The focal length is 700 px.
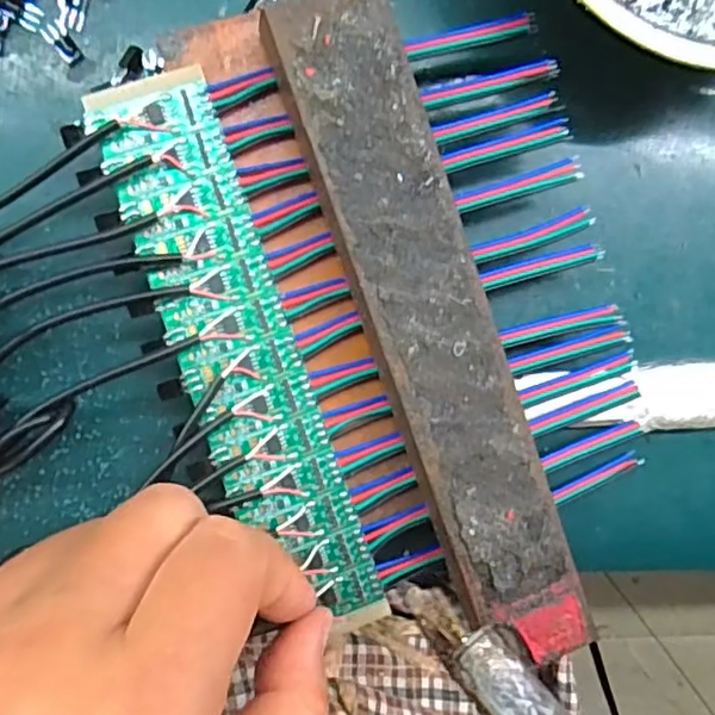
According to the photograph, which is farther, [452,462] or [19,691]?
[452,462]

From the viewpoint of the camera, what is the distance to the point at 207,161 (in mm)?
194

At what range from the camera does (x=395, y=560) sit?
0.209 m

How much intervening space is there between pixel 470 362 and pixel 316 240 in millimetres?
56

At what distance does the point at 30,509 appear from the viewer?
209 mm

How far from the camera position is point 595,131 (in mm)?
228

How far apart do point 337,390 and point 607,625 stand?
0.969m

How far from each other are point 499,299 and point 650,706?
1.012 metres

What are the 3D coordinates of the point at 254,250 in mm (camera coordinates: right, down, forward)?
(-29, -30, 197)

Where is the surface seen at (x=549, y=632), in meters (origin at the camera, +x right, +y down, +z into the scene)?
(0.054, 0.077, 0.196)

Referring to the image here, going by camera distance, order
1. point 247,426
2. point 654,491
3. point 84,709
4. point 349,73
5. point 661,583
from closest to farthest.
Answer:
point 84,709 < point 349,73 < point 247,426 < point 654,491 < point 661,583

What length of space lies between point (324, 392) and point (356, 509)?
3.6cm

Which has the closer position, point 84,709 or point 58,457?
point 84,709

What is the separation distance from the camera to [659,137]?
0.754 feet

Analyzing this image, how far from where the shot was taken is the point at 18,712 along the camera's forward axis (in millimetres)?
124

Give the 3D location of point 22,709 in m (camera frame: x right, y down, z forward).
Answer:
(-0.059, 0.062, 0.124)

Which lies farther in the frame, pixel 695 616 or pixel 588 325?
pixel 695 616

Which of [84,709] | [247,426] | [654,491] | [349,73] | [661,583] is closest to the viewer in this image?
[84,709]

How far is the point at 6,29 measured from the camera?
0.653 feet

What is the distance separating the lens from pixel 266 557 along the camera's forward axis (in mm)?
158

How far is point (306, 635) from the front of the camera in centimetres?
18.2

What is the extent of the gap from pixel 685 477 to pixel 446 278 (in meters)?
0.121

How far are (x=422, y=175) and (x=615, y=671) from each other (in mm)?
1031
